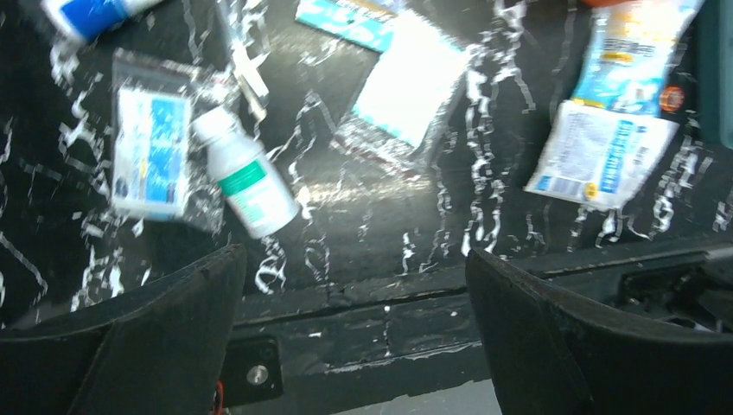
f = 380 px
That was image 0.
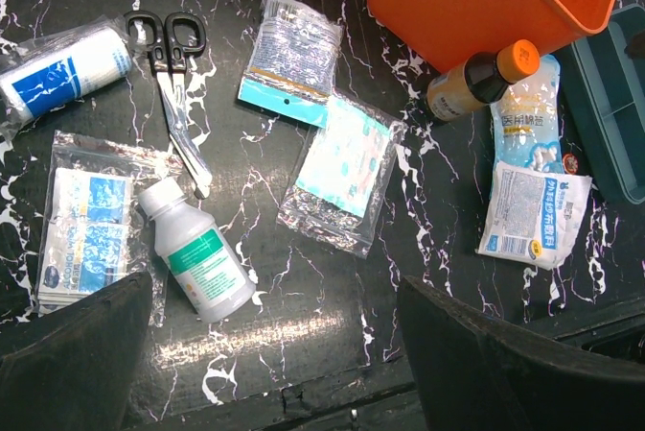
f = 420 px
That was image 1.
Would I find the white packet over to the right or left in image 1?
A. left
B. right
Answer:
B.
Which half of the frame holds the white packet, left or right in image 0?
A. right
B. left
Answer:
A.
